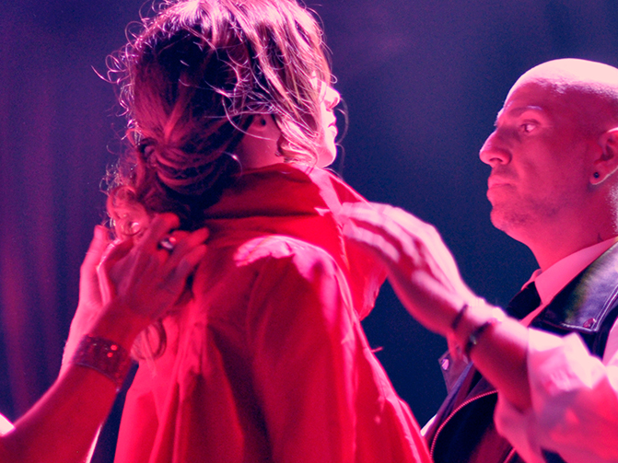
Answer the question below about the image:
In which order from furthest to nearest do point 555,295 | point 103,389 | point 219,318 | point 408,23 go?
point 408,23
point 555,295
point 103,389
point 219,318

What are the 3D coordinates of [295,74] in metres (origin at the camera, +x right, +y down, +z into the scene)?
(-0.02, -0.23, 1.02)

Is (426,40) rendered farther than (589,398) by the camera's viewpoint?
Yes

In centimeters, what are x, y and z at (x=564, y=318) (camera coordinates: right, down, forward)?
(47, 16, 135)

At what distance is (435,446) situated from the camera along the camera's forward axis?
4.56 feet

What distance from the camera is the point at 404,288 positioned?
3.49 feet

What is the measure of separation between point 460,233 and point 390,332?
66 centimetres

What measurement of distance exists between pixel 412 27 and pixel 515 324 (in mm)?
2879

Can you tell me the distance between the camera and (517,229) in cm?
153

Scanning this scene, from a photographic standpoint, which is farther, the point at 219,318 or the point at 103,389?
the point at 103,389

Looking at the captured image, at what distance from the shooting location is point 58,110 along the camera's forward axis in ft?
12.1

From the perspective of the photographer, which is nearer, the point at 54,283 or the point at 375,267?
the point at 375,267

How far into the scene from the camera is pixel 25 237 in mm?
3724

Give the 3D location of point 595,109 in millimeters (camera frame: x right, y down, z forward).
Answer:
(577, -249, 1467)

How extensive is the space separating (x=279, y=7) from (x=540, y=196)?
0.72m

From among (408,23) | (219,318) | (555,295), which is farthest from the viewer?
(408,23)

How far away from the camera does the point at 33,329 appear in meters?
3.75

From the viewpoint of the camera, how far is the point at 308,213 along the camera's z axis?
99 centimetres

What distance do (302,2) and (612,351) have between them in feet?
8.68

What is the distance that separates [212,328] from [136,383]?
10.0 inches

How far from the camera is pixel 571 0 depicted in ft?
11.2

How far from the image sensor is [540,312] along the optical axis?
1.41m

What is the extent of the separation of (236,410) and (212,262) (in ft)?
0.70
